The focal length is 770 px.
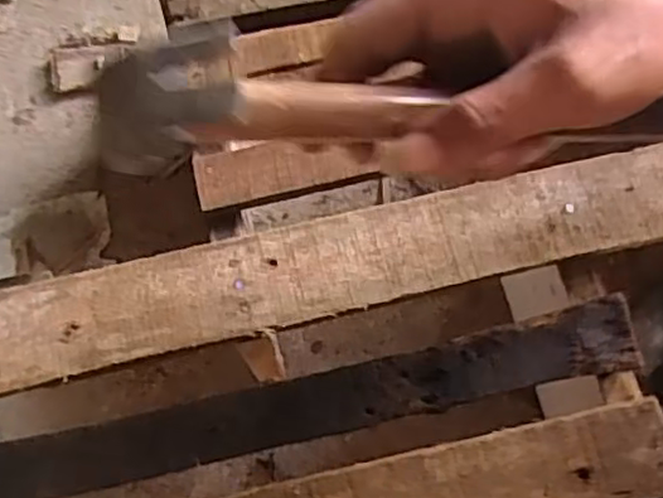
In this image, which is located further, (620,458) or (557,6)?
(620,458)

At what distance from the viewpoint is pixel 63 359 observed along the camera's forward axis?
0.373 m

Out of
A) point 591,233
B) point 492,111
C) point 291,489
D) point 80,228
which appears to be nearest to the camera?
point 492,111

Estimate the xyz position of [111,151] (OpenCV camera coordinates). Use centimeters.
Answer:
(-16.7, -7.4, 58.8)

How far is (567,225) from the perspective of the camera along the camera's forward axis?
1.288 ft

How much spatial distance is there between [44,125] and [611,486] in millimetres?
467

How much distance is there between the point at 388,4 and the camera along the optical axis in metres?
0.258

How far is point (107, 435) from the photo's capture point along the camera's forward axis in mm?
345

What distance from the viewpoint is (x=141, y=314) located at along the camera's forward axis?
1.247ft

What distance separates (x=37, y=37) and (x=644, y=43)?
50.8 cm

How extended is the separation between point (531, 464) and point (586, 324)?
0.232 ft

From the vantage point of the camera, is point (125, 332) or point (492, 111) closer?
point (492, 111)

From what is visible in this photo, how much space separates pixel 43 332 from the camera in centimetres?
37.8

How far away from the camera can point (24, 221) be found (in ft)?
1.838

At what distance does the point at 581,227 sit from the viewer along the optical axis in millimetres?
392

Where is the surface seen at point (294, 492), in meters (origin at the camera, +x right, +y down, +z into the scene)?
(-0.017, 0.111, 0.350)

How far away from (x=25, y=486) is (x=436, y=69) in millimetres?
252

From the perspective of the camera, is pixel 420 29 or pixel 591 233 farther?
pixel 591 233

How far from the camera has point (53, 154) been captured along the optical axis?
0.580 m

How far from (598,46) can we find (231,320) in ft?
0.711

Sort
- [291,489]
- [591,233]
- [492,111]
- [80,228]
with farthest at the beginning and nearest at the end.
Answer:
[80,228] > [591,233] > [291,489] > [492,111]

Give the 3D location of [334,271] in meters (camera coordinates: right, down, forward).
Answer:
(0.002, 0.011, 0.386)

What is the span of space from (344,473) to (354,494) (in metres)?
0.011
